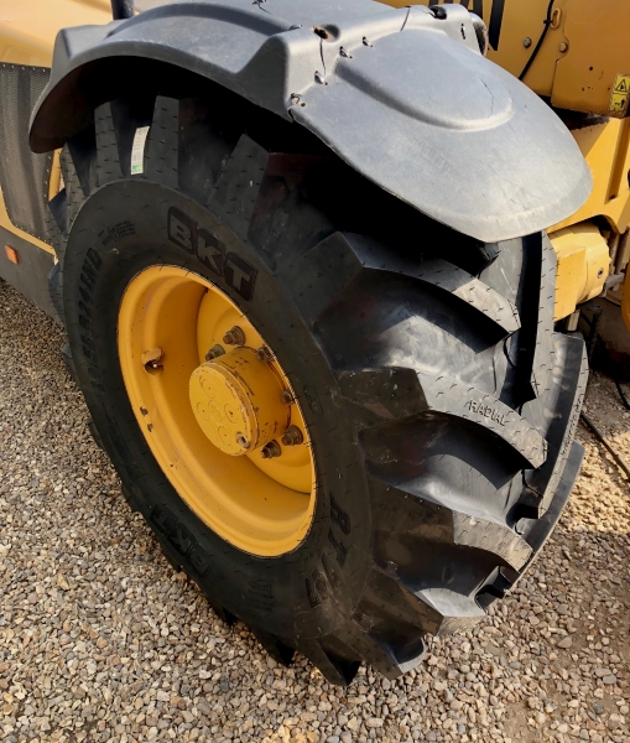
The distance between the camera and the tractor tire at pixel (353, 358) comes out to 1.87 meters.
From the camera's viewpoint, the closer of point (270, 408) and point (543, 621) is point (270, 408).
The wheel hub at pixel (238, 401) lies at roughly 2.21 meters from the camera.
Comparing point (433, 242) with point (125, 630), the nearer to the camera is point (433, 242).
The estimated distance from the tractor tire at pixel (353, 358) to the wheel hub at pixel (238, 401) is 0.42 meters.
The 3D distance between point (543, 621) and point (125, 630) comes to 1.00 meters.
